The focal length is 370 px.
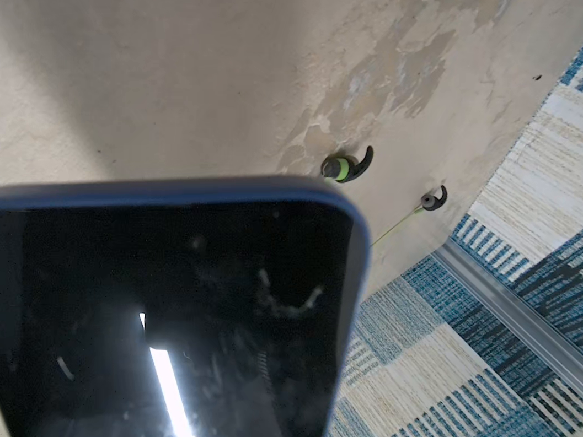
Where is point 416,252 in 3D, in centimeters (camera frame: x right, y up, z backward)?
(17.9, -5.3, -64.4)

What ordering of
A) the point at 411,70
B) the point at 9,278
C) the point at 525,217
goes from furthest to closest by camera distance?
the point at 525,217
the point at 411,70
the point at 9,278

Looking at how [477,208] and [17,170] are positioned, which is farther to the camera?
[477,208]

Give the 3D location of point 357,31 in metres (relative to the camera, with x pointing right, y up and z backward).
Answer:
(0.026, 0.077, -0.186)

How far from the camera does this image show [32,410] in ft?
0.207

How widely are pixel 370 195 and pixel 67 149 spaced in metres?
0.267

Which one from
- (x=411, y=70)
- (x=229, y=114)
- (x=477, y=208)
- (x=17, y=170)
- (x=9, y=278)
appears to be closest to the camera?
(x=9, y=278)

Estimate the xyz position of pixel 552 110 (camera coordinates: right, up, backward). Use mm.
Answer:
(258, 101, -492)

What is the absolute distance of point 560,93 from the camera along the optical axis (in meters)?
0.478

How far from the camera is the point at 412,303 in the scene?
2.422ft

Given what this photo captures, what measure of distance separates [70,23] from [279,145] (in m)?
0.123

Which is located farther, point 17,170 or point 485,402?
point 485,402

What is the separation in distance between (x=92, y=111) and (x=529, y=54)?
1.088ft

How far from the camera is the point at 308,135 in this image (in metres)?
0.217

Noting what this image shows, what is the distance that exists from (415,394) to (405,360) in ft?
0.174

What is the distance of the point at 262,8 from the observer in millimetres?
140

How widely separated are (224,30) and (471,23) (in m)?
0.171

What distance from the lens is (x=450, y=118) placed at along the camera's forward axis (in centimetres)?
33.2

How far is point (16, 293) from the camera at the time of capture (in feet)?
0.172

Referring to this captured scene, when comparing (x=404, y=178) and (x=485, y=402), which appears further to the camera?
(x=485, y=402)

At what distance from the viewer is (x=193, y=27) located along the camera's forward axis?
12.4 centimetres

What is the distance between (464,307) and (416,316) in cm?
7.5

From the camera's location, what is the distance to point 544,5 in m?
0.300
